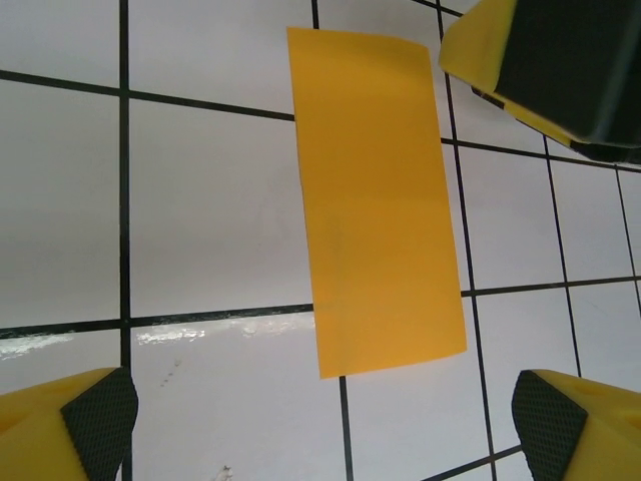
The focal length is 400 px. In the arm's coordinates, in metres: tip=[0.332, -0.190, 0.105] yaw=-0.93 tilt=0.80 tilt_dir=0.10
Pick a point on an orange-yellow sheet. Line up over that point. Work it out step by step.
Orange-yellow sheet: at (388, 310)
Going straight down, the gripper lands at: (221, 356)
Offset right in the picture ≈ 0.091 m
Offset up in the picture ≈ 0.022 m
Picture right, in the arm's axes = (cos(yaw), sin(yaw)) = (cos(-0.93), sin(-0.93)) = (0.598, -0.802)
Picture up, in the arm's axes = (-sin(yaw), cos(yaw)) = (0.802, 0.598)
Move = offset right × picture right + offset up × picture up = 0.091 × (0.598, -0.802) + 0.022 × (0.802, 0.598) = (0.072, -0.060) m
New position = tip + move = (0.332, -0.190) + (0.072, -0.060) = (0.404, -0.250) m
Length of the move = √(0.072² + (-0.060)²) = 0.094 m
Lined up already (within 0.02 m)? 0.094 ≥ 0.02, so no
